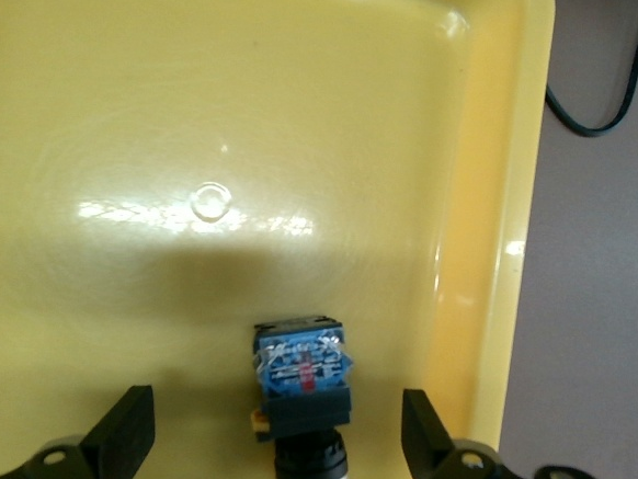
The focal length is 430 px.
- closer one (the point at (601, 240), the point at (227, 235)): the point at (227, 235)
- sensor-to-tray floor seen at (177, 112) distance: 177 mm
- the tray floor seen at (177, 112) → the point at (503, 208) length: 143 mm
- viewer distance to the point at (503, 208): 180 mm
